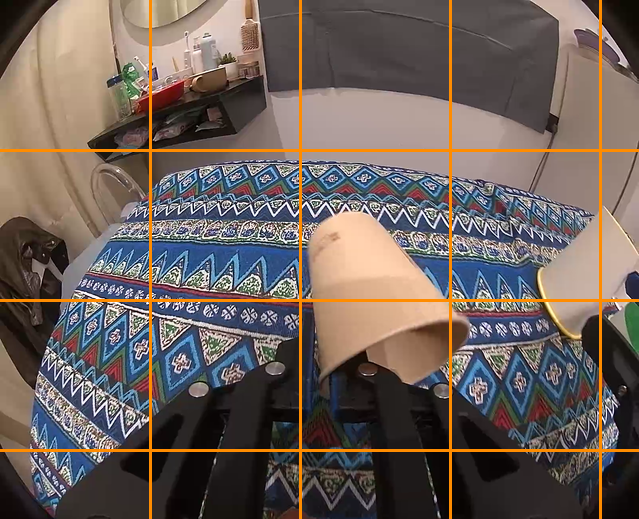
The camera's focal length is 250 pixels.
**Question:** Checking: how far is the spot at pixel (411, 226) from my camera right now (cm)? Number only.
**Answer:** 20.3

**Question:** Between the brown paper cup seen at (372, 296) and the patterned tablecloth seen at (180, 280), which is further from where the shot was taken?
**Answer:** patterned tablecloth

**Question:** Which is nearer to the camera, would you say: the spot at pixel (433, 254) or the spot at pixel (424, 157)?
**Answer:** spot at pixel (433, 254)

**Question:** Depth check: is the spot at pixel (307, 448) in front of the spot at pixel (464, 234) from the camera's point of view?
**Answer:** yes

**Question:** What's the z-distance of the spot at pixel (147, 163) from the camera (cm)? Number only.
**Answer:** 92.0

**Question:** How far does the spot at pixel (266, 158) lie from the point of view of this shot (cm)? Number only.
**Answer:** 93.7

